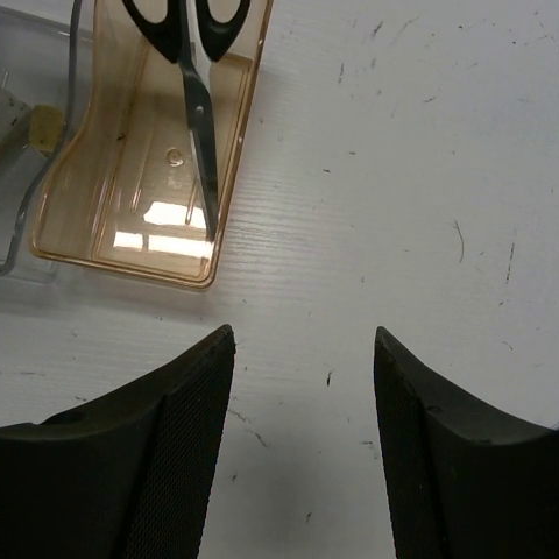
In camera coordinates, the small pale eraser at (x=46, y=127) has a depth of 229mm.
The longest measurement of the small pale eraser at (x=46, y=127) is around 24mm.
Side to side, the width of the small pale eraser at (x=46, y=127) is about 15mm.
